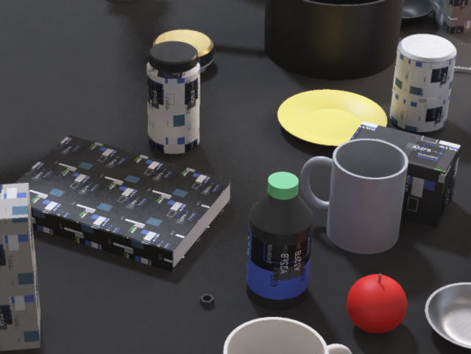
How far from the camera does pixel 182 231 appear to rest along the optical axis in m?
1.223

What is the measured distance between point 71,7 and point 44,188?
539 mm

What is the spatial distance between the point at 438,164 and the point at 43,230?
448mm

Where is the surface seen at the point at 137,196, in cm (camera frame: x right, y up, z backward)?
(-11.1, -2.2, -127.6)

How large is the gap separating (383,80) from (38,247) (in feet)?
1.916

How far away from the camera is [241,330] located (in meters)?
0.969

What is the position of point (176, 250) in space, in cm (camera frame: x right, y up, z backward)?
(-6.3, -7.9, -121.1)

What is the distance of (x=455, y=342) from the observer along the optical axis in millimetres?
1100

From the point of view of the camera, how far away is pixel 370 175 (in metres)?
1.280

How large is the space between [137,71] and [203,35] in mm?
109

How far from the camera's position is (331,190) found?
4.062 ft

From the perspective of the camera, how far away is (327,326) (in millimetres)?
1143

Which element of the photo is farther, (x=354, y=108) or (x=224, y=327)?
(x=354, y=108)

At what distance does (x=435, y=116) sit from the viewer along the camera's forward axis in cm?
144.6

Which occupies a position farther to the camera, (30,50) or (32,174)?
(30,50)

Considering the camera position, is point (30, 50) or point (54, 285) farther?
point (30, 50)

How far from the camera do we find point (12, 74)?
5.132ft
